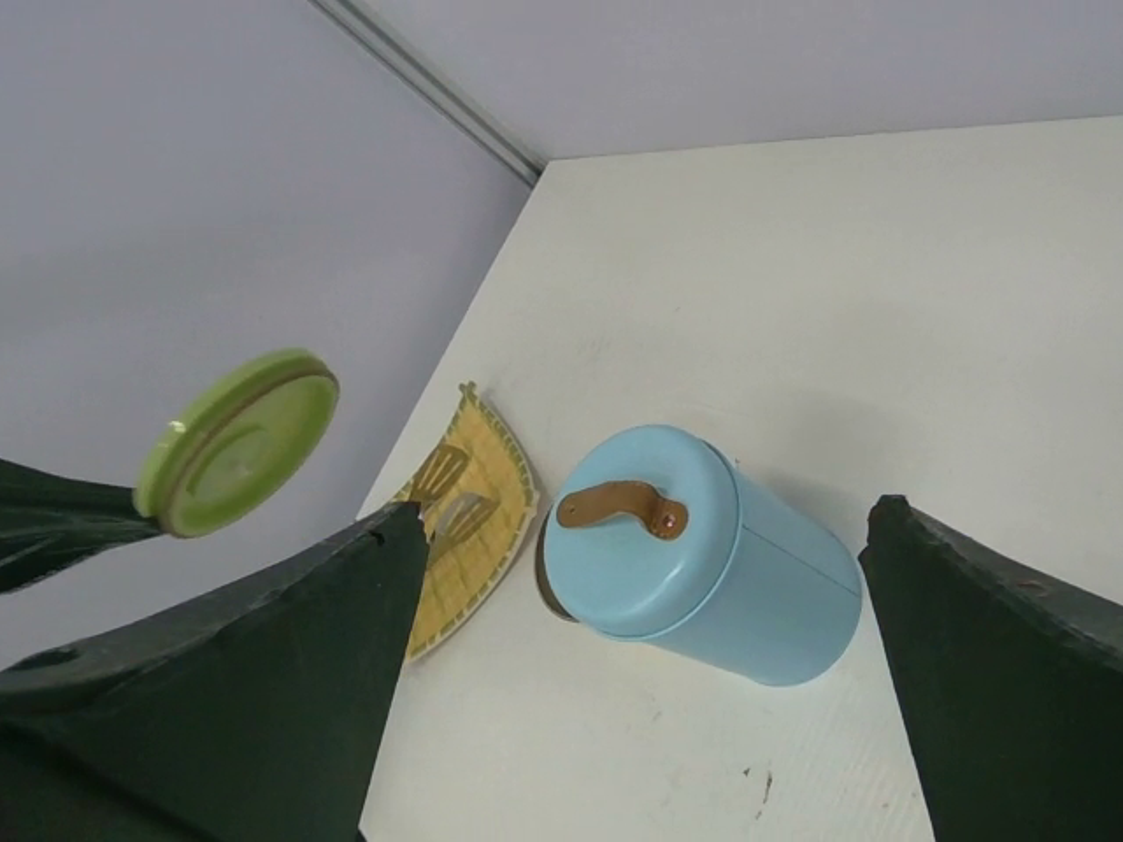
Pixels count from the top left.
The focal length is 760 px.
<question>If the green lid at x=237, y=442 should be pushed away from the brown handle at x=625, y=495, do the fingers go on its right or left side in the camera image?</question>
<answer>right</answer>
<question>Suppose the image were accidentally flipped horizontally. Would the green lid at x=237, y=442 then show up to the right or left of the brown handle at x=625, y=495?</question>
<answer>right</answer>
